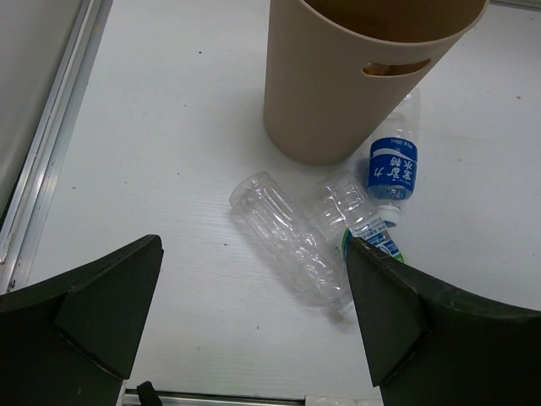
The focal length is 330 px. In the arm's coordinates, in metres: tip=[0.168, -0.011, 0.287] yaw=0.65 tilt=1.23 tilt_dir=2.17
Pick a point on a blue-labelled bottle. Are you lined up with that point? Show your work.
Blue-labelled bottle: pixel (393, 150)
Going straight down, the gripper lands at: (230, 295)
Offset right in the picture ≈ 0.203 m
Offset up in the picture ≈ 0.182 m
Picture right, in the arm's axes = (cos(yaw), sin(yaw)) = (cos(0.65), sin(0.65)) = (0.796, 0.605)
Picture up, in the arm's axes = (-sin(yaw), cos(yaw)) = (-0.605, 0.796)
Move = offset right · picture right + offset up · picture up = 0.203 · (0.796, 0.605) + 0.182 · (-0.605, 0.796) = (0.051, 0.268) m
Target = tip + move = (0.168, -0.011) + (0.051, 0.268) = (0.219, 0.257) m
Length of the move = √(0.051² + 0.268²) = 0.273 m
Lined up (within 0.02 m)? 0.273 ≥ 0.02, so no
